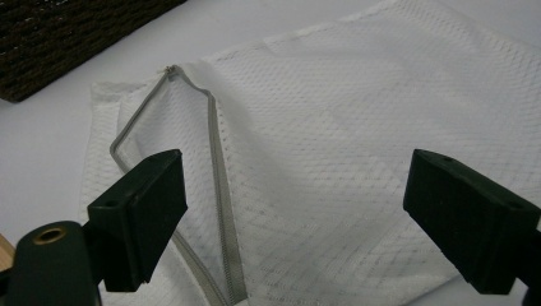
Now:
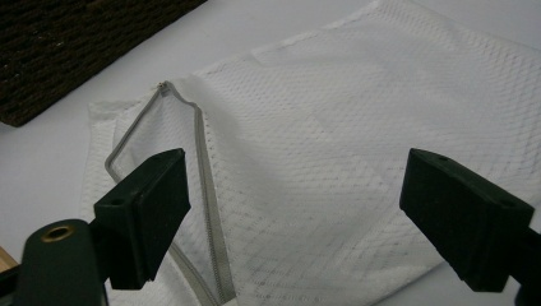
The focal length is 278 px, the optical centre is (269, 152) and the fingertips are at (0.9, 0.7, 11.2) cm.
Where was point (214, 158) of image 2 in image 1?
[228, 151]
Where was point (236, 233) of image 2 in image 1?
[250, 232]
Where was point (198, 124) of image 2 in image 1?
[211, 112]
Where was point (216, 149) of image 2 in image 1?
[230, 141]
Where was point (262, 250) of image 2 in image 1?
[276, 250]
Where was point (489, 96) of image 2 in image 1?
[511, 102]
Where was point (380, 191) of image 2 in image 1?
[398, 195]
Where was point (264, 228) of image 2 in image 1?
[279, 228]
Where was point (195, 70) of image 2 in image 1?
[205, 56]
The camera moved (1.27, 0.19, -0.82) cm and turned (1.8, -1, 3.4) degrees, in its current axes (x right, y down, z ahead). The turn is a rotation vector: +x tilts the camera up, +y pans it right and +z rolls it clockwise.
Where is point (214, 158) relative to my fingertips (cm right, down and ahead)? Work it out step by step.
Match in image 1: (228, 151)
Lens distortion: small
With the camera's turn undone = (228, 151) rotated by (-1.8, 1, -3.4) degrees = (233, 162)
Parallax in x = 233 - 214 = 19 px
Pixels from centre = 233 - 269 = -36 px
Depth = (focal length * move right - pixels from centre * move ahead) / parallax = (278 * 1.27 - (-36) * (-0.82)) / 19 = (353.06 - 29.52) / 19 = 323.54 / 19 = 17.0 cm
Right of the camera = (x - centre x) * depth / focal length = (214 - 269) * 17.0 / 278 = -3.4 cm
Down from the camera = (y - centre y) * depth / focal length = (158 - 152) * 17.0 / 278 = 0.4 cm
Offset = (right, down, depth) - fingertips = (-3.4, 0.4, 17.0) - (0.9, 0.7, 11.2) = (-4.3, -0.3, 5.8) cm
Between the fingers? no
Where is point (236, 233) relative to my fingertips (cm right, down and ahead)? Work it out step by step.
Match in image 1: (250, 232)
Lens distortion: small
With the camera's turn undone = (250, 232) rotated by (-1.8, 1, -3.4) degrees = (260, 242)
Parallax in x = 260 - 236 = 24 px
Pixels from centre = 260 - 269 = -9 px
Depth = (focal length * move right - pixels from centre * move ahead) / parallax = (278 * 1.27 - (-9) * (-0.82)) / 24 = (353.06 - 7.38) / 24 = 345.68 / 24 = 14.4 cm
Right of the camera = (x - centre x) * depth / focal length = (236 - 269) * 14.4 / 278 = -1.7 cm
Down from the camera = (y - centre y) * depth / focal length = (233 - 152) * 14.4 / 278 = 4.2 cm
Offset = (right, down, depth) - fingertips = (-1.7, 4.2, 14.4) - (0.9, 0.7, 11.2) = (-2.6, 3.5, 3.2) cm
Between the fingers? no
